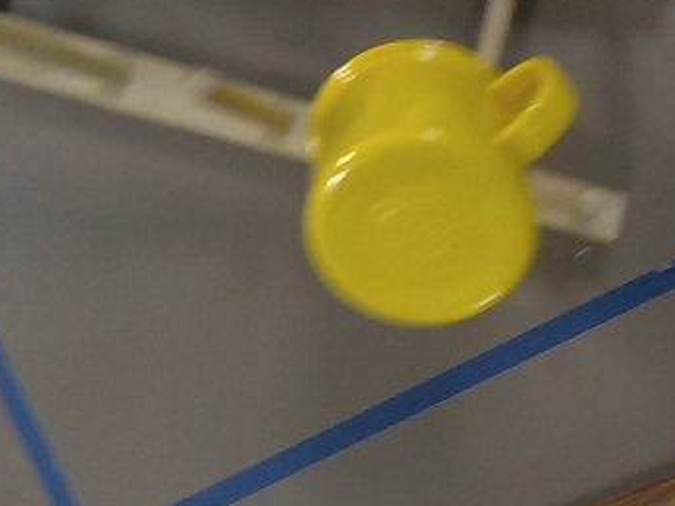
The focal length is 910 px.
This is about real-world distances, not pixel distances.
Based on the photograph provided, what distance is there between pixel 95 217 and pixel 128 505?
0.119 m

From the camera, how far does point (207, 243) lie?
14.97 inches

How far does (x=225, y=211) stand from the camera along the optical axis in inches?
14.91

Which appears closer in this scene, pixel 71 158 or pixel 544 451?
pixel 544 451

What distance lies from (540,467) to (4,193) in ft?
0.811

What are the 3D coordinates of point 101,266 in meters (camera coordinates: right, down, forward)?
(-0.097, 0.005, 0.389)

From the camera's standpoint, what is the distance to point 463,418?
360 mm

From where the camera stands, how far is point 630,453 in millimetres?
347

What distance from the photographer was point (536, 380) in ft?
1.163

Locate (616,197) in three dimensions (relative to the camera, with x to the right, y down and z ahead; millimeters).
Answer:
(104, -20, 333)

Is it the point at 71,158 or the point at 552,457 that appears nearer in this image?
the point at 552,457

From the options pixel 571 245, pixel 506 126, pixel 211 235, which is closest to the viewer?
pixel 506 126

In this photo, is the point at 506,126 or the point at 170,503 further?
the point at 170,503

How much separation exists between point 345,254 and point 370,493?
0.138 meters

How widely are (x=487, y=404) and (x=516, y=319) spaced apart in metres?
0.035

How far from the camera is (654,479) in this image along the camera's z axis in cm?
34.6

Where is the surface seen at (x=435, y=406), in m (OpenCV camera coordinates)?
(0.039, 0.061, 0.362)

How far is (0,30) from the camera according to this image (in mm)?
326

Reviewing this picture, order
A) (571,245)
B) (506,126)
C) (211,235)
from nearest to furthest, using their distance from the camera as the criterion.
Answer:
1. (506,126)
2. (571,245)
3. (211,235)

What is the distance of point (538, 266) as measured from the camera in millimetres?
355

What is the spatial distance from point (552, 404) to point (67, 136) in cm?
22.7

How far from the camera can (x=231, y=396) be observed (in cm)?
37.9

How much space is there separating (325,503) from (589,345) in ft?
0.400
